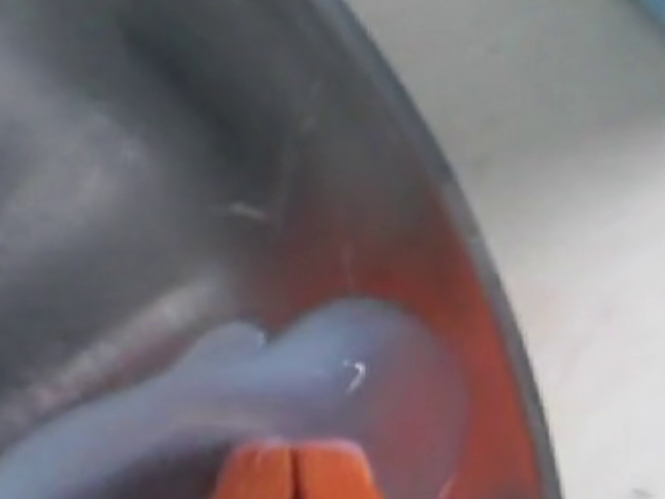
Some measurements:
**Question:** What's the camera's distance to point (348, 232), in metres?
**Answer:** 0.121 m.

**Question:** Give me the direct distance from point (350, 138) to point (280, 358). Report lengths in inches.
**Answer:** 1.1 in.

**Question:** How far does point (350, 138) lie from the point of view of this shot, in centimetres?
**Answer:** 11.9 cm.

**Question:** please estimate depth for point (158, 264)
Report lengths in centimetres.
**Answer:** 11.4 cm.

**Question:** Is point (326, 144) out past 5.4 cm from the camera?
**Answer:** Yes.

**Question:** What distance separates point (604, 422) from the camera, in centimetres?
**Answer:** 14.2 cm.

